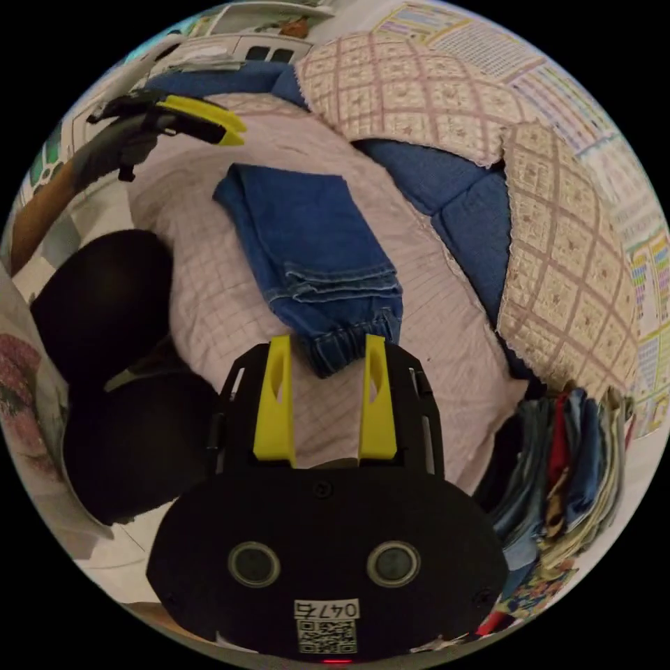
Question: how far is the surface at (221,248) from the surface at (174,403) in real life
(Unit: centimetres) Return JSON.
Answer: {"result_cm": 22.1}

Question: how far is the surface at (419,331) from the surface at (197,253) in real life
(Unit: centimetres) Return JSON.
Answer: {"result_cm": 40.9}

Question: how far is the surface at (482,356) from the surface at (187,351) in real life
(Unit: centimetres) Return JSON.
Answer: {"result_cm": 66.1}

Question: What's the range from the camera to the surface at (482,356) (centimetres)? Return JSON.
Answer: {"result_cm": 45.8}

